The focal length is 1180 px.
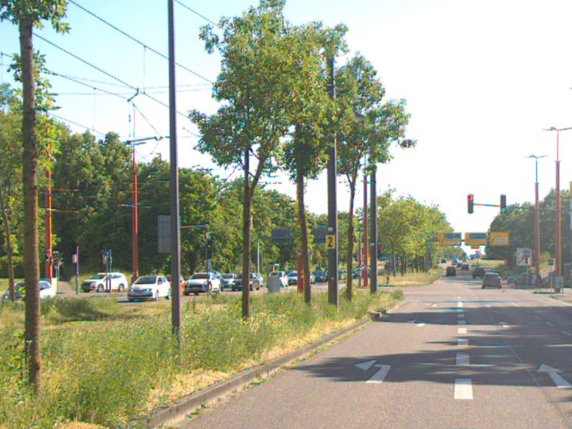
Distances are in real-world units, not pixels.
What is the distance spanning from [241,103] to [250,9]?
1.70 metres

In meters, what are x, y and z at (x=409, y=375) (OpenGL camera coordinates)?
(1.91, -2.37, -18.05)

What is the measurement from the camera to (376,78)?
43.0 m

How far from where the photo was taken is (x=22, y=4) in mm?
11543

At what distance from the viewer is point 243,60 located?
2095cm

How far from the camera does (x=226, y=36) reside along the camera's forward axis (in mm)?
21515

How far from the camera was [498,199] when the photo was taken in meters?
73.1

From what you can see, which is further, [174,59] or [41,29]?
[174,59]

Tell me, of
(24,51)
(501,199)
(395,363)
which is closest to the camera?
(24,51)

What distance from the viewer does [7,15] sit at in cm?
1146

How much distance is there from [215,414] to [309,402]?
1.65 m

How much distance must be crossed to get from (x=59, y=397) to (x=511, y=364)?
34.5 ft

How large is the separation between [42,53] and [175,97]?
15.2 feet

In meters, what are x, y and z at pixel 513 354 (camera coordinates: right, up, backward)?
(4.50, -2.64, -22.96)

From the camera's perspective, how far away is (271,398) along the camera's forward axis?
47.9ft

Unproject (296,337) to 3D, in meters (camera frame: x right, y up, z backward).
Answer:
(0.21, -2.32, -23.26)

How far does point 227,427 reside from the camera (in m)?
11.7

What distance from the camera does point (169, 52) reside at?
53.5ft

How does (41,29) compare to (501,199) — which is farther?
(501,199)

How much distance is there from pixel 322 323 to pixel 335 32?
7.39 meters

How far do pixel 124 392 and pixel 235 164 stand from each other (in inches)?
433

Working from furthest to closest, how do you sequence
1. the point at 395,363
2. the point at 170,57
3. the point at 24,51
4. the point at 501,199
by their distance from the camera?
1. the point at 501,199
2. the point at 395,363
3. the point at 170,57
4. the point at 24,51

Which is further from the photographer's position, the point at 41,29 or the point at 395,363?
the point at 395,363
